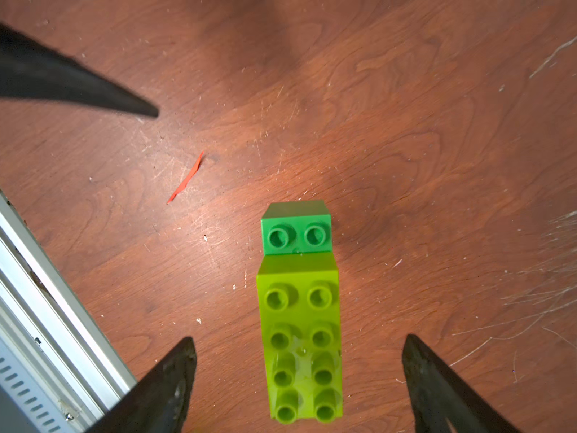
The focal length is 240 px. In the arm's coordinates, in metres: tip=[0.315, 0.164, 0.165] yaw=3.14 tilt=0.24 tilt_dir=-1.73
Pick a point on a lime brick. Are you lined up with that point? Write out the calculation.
Lime brick: pixel (299, 349)
Spot straight below the gripper: (301, 341)
Error right in the image ≈ -0.001 m
Error up in the image ≈ -0.004 m
Image right, in the arm's axes = (cos(yaw), sin(yaw)) = (cos(3.14), sin(3.14)) = (-1.000, 0.002)
Image up, in the arm's axes = (-sin(yaw), cos(yaw)) = (-0.002, -1.000)
Move = error right × image right + error up × image up = -0.001 × (-1.000, 0.002) + (-0.004) × (-0.002, -1.000) = (0.001, 0.004) m
Target = tip + move = (0.315, 0.164) + (0.001, 0.004) = (0.316, 0.168) m
Length of the move = √(0.001² + 0.004²) = 0.004 m
Lined up (within 0.02 m)? 0.004 < 0.02, so yes
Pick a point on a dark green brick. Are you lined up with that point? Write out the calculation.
Dark green brick: pixel (296, 233)
Spot straight below the gripper: (301, 341)
Error right in the image ≈ -0.002 m
Error up in the image ≈ 0.037 m
Image right, in the arm's axes = (cos(yaw), sin(yaw)) = (cos(3.14), sin(3.14)) = (-1.000, 0.002)
Image up, in the arm's axes = (-sin(yaw), cos(yaw)) = (-0.002, -1.000)
Move = error right × image right + error up × image up = -0.002 × (-1.000, 0.002) + 0.037 × (-0.002, -1.000) = (0.002, -0.037) m
Target = tip + move = (0.315, 0.164) + (0.002, -0.037) = (0.317, 0.127) m
Length of the move = √(0.002² + (-0.037)²) = 0.037 m
Lined up (within 0.02 m)? 0.037 ≥ 0.02, so no
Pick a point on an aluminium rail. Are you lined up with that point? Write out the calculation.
Aluminium rail: pixel (22, 280)
Spot straight below the gripper: (301, 341)
Error right in the image ≈ -0.294 m
Error up in the image ≈ -0.056 m (measured parallel to the ground, though from here the point appears above the landing spot)
Image right, in the arm's axes = (cos(yaw), sin(yaw)) = (cos(3.14), sin(3.14)) = (-1.000, 0.002)
Image up, in the arm's axes = (-sin(yaw), cos(yaw)) = (-0.002, -1.000)
Move = error right × image right + error up × image up = -0.294 × (-1.000, 0.002) + (-0.056) × (-0.002, -1.000) = (0.294, 0.055) m
Target = tip + move = (0.315, 0.164) + (0.294, 0.055) = (0.609, 0.219) m
Length of the move = √(0.294² + 0.055²) = 0.299 m
Lined up (within 0.02 m)? 0.299 ≥ 0.02, so no
